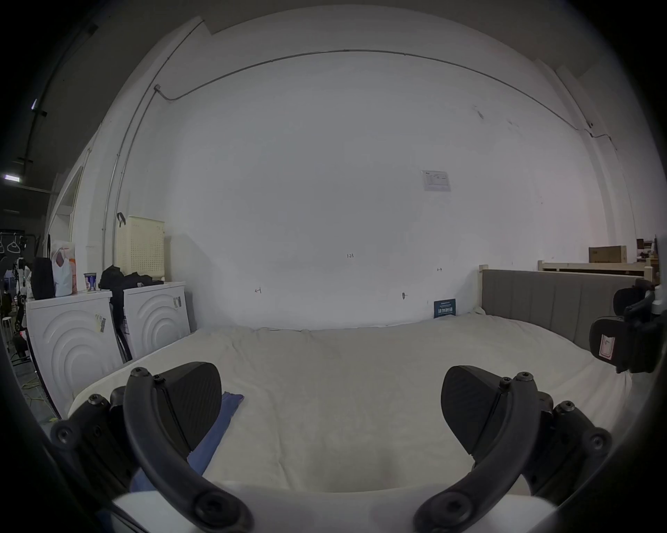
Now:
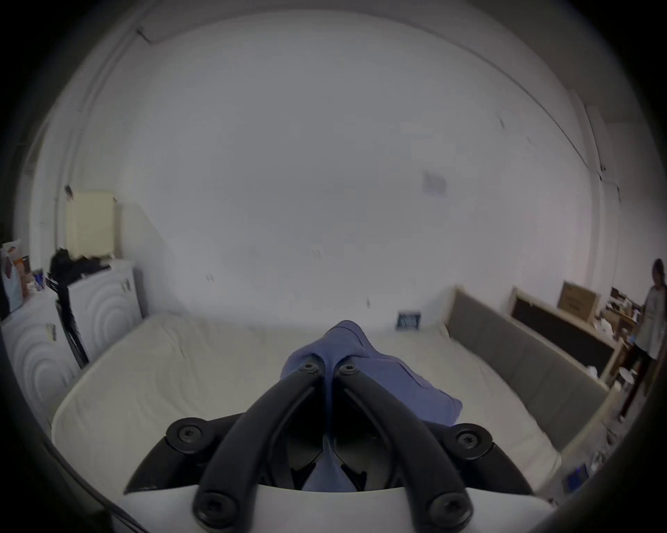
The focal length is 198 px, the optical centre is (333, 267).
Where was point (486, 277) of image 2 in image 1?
[508, 256]
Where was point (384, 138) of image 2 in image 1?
[387, 155]
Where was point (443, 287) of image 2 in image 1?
[469, 271]
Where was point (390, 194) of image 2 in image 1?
[403, 198]
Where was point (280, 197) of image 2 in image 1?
[313, 214]
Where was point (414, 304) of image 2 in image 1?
[447, 293]
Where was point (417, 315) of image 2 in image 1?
[452, 302]
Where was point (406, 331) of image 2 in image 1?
[445, 317]
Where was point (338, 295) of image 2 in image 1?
[375, 291]
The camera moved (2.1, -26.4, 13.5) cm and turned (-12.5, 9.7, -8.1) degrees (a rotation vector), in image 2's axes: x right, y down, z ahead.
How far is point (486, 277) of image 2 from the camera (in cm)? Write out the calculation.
Match in image 1: (508, 256)
Lens distortion: too large to triangulate
Depth by eye ≈ 125.3 cm
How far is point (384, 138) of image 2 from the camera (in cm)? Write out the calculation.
Match in image 1: (387, 155)
Lens distortion: too large to triangulate
Depth by eye ≈ 97.6 cm
